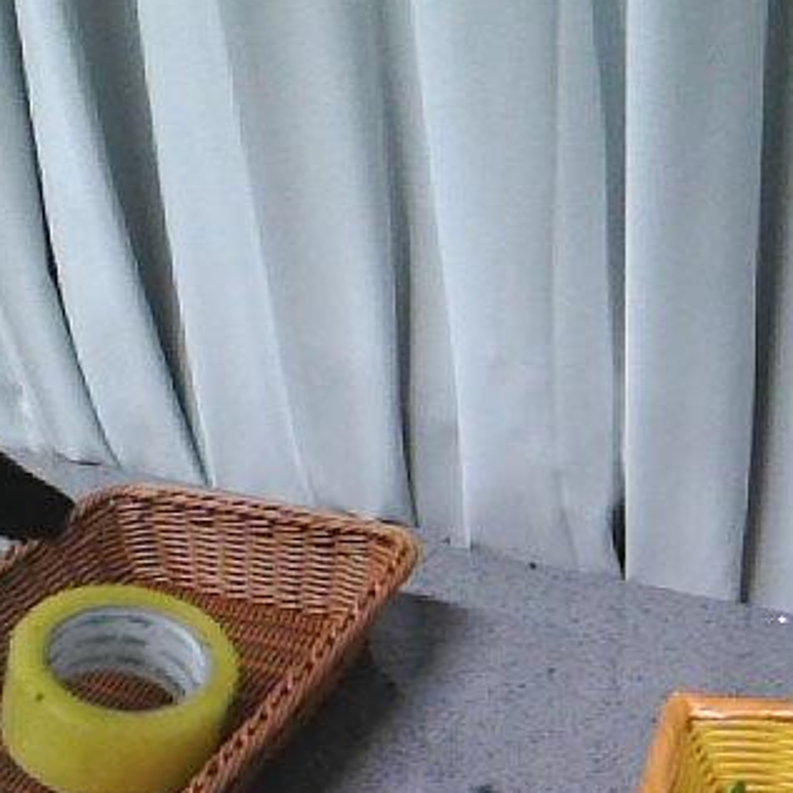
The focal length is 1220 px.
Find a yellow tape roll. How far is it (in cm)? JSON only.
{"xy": [96, 754], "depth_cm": 60.2}
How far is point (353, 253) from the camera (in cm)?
76.7
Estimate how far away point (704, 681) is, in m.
0.709
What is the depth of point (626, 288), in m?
0.692
